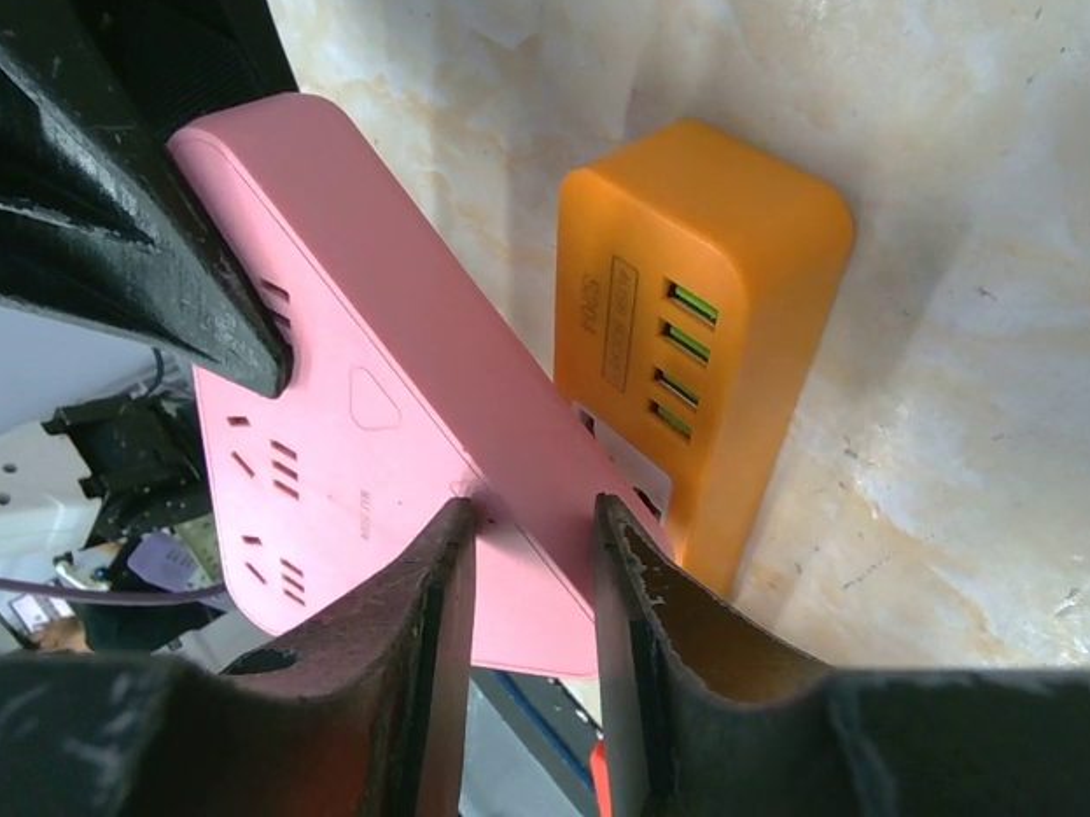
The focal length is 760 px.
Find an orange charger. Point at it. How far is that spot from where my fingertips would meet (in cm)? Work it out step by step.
Where the fingertips would meet: pixel (536, 507), depth ≈ 14.9 cm
Orange charger: pixel (702, 231), depth ≈ 12.7 cm
Ahead = object depth - fingertip depth = 12.7 - 14.9 = -2.2 cm
Right of the fingertips ≈ 2.8 cm
Down from the fingertips ≈ -4.9 cm
Straight-line distance = √(ahead² + right² + down²) = √((-2.2)² + 2.8² + (-4.9)²) = 6.1 cm
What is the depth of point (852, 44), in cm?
12.4
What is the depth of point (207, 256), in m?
0.142
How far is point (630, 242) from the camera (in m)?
0.140
